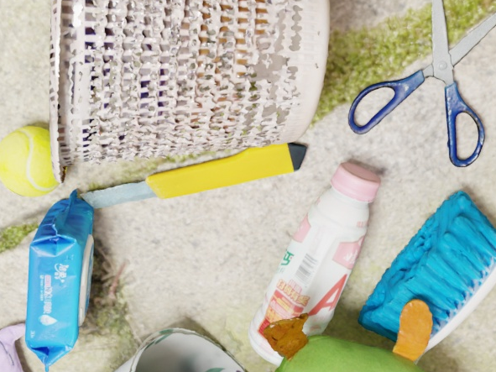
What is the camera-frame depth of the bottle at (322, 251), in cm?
70.9
